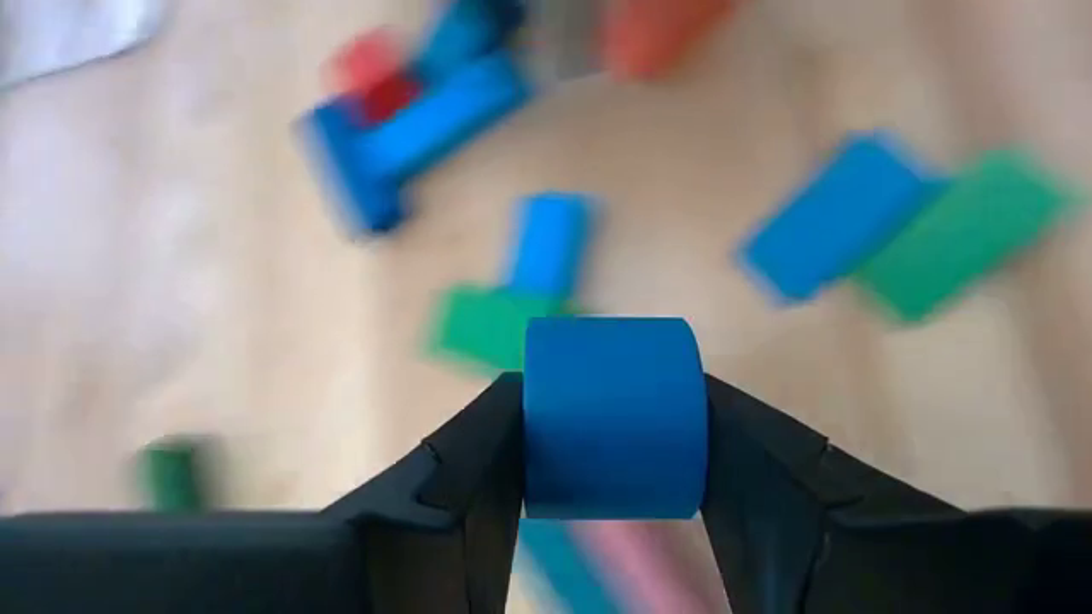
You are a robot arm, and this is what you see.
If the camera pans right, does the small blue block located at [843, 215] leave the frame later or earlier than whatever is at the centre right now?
Later.
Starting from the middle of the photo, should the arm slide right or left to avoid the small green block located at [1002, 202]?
Left.
